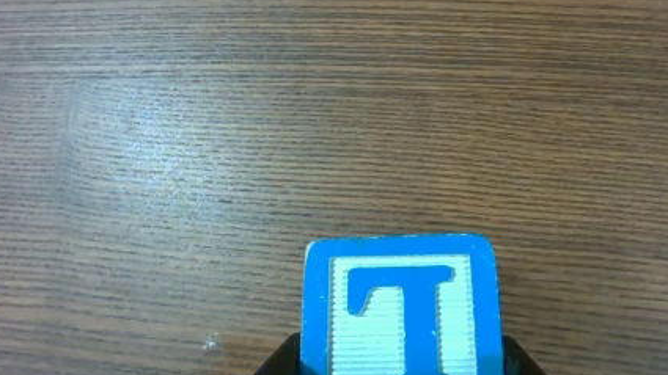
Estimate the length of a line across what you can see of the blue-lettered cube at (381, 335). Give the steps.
Physical size ≈ 3.1 cm
Edges: (302, 337), (500, 333)
Size in the image = sqrt((500 - 302)^2 + (337 - 333)^2) = 198 px
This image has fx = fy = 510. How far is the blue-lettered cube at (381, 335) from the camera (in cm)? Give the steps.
Distance from the camera = focal length * physical size / size in the image = 510 * 3.1 / 198 = 8.0 cm
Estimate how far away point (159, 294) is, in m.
0.179
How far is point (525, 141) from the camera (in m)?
0.173
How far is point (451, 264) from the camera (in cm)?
8.3
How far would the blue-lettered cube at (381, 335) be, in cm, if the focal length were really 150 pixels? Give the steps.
Distance from the camera = focal length * physical size / size in the image = 150 * 3.1 / 198 = 2.3 cm
